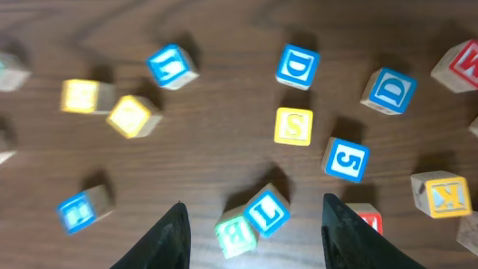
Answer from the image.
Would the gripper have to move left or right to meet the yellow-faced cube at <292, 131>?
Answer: Relative to my fingers, the yellow-faced cube at <292, 131> is on my right.
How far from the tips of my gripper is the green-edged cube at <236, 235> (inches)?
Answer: The distance separating the green-edged cube at <236, 235> from the fingertips is 6.8 in.
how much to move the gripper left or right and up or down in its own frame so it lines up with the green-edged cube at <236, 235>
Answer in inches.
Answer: In the tool frame, pointing the fingers straight at the green-edged cube at <236, 235> calls for a shift of 0.4 in to the left and 5.0 in down.
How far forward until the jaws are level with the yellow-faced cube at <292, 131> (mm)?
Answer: Looking down the gripper's axis, the fingertips are behind the yellow-faced cube at <292, 131> by 151 mm.
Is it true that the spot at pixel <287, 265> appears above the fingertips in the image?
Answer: No.
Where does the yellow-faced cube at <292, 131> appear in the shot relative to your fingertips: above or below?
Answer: The yellow-faced cube at <292, 131> appears above the fingertips in the shot.
